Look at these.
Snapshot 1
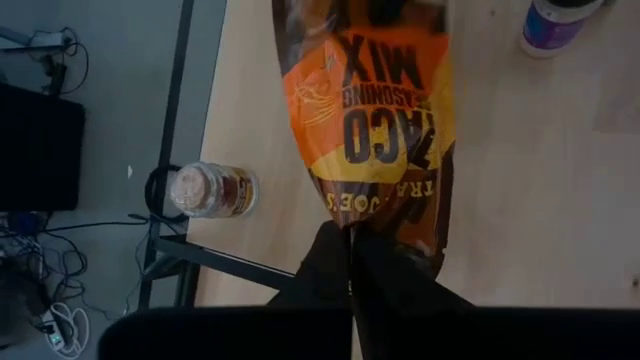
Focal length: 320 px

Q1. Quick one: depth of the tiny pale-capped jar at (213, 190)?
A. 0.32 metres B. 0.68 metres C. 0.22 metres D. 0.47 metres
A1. C. 0.22 metres

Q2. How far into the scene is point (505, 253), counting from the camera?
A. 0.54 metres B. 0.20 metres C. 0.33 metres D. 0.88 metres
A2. C. 0.33 metres

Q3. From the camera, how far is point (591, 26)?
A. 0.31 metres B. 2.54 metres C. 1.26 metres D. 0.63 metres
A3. A. 0.31 metres

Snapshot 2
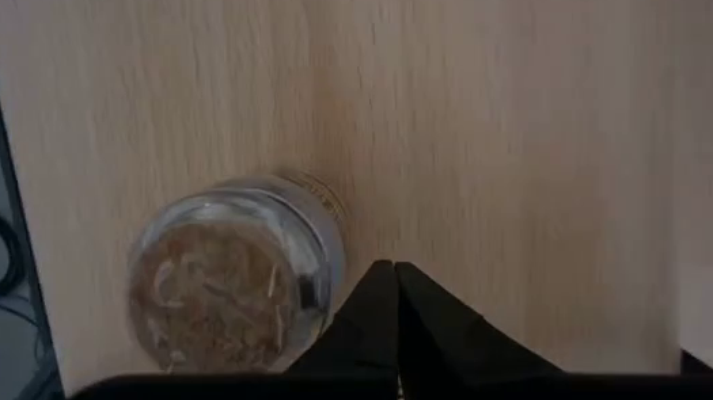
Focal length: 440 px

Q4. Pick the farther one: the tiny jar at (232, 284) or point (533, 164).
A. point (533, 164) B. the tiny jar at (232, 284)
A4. A. point (533, 164)

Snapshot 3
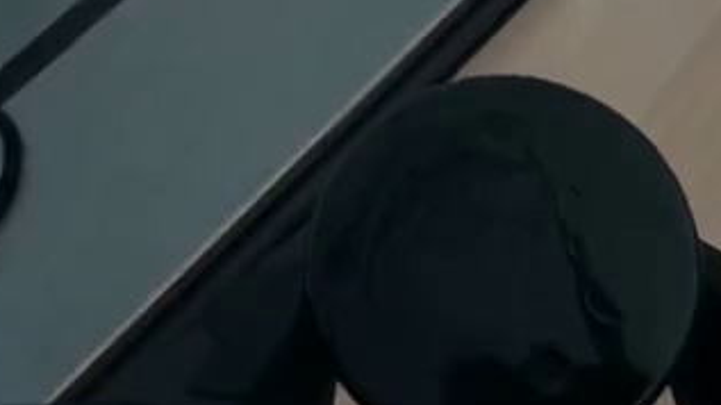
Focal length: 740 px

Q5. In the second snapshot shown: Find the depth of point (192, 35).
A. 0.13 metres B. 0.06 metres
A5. A. 0.13 metres

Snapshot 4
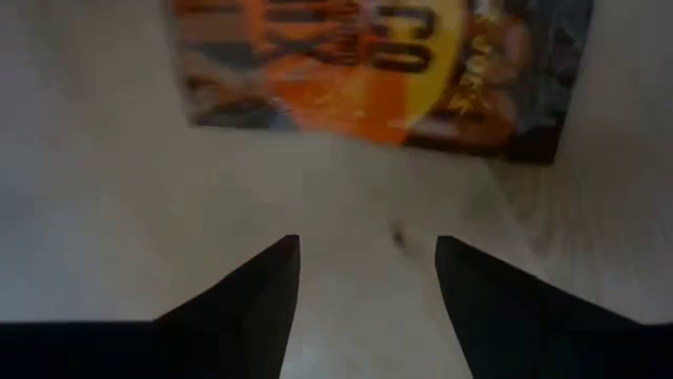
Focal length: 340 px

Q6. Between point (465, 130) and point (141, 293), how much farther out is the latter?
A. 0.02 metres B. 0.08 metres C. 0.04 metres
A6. B. 0.08 metres

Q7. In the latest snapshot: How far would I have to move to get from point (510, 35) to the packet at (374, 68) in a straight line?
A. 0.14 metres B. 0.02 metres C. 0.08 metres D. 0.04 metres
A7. D. 0.04 metres

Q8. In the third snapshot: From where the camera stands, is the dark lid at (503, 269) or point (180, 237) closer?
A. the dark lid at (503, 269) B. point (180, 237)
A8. A. the dark lid at (503, 269)

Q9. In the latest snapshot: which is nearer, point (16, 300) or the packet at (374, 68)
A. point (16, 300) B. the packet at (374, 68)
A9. B. the packet at (374, 68)

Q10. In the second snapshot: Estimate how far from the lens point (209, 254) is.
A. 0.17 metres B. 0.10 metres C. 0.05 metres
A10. B. 0.10 metres

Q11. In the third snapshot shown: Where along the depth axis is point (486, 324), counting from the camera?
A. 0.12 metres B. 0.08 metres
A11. B. 0.08 metres

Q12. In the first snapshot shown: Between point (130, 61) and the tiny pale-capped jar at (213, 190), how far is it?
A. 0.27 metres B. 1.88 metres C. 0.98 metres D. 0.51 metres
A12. B. 1.88 metres

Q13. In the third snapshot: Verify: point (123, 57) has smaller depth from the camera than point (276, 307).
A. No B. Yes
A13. A. No

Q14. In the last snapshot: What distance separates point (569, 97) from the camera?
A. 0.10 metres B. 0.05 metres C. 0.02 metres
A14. A. 0.10 metres

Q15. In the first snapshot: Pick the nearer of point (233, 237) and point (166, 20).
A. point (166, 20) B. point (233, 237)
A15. B. point (233, 237)

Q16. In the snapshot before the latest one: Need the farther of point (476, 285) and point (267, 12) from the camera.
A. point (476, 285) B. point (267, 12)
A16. B. point (267, 12)

